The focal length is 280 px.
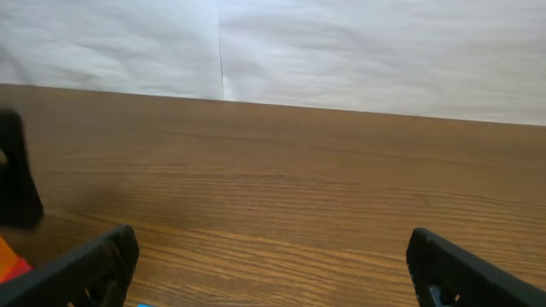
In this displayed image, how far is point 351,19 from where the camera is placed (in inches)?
20.73

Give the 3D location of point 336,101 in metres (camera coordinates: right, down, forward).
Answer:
(0.145, -0.121, 0.622)

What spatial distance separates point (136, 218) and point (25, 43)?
638mm

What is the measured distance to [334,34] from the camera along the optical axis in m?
0.546

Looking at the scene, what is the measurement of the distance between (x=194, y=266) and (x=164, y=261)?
3.4cm

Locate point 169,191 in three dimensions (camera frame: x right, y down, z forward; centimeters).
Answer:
(-14.2, 4.9, 38.8)

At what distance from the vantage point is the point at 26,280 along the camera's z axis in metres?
0.064

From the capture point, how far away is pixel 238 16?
0.557m

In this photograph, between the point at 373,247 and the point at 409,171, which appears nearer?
the point at 373,247

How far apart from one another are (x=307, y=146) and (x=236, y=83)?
0.250m

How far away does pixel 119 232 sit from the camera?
9.1 centimetres

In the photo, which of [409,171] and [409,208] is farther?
[409,171]

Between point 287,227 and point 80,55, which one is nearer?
point 287,227

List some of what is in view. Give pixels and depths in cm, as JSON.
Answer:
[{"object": "white wall", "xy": [358, 51], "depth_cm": 55.7}]

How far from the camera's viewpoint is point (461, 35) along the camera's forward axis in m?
0.511

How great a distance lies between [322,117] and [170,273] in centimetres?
43.1

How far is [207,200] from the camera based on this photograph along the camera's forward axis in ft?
1.223

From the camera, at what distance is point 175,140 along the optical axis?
0.506 meters
